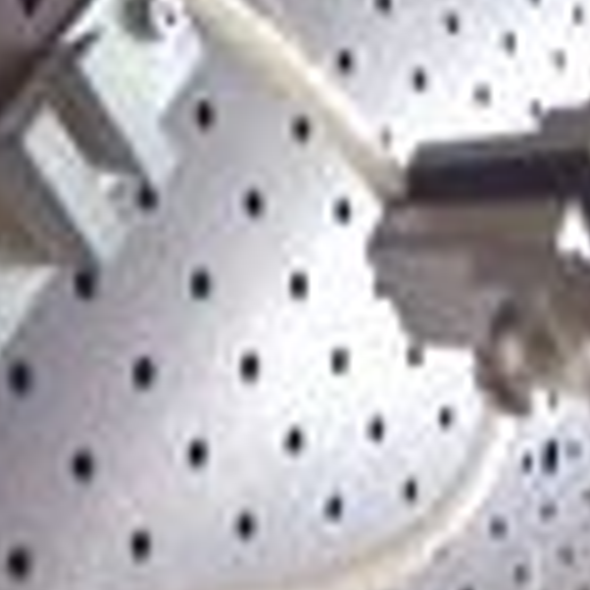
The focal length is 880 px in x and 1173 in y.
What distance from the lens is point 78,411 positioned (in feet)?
0.693

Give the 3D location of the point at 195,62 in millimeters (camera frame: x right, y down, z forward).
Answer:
(-26, -46, 224)

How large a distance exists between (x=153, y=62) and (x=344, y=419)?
10.4cm

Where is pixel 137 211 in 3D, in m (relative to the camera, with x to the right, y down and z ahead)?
(-0.040, -0.016, 0.220)

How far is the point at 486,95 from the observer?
1.024ft

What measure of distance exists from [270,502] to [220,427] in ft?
0.085

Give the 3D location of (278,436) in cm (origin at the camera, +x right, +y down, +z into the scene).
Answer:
(-0.5, 3.1, 25.3)

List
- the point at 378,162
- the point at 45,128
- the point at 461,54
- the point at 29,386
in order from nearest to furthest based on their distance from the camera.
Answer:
1. the point at 378,162
2. the point at 45,128
3. the point at 29,386
4. the point at 461,54

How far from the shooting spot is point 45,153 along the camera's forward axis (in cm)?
17.3

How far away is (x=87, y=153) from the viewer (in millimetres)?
202

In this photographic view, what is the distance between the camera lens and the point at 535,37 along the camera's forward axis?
0.328m

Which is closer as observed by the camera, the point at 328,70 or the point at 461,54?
the point at 328,70

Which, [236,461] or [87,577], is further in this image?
[236,461]

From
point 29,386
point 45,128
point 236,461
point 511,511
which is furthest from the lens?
point 511,511

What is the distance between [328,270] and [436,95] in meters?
0.066

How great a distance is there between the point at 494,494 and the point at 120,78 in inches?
7.91

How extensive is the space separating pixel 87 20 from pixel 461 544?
0.638 feet

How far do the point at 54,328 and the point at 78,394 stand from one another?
1.4 cm

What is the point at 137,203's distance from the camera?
227 mm

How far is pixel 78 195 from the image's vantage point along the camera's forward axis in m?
0.178

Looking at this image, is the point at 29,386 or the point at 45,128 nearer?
the point at 45,128

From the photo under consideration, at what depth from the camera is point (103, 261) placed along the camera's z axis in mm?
182

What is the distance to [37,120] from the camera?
171mm
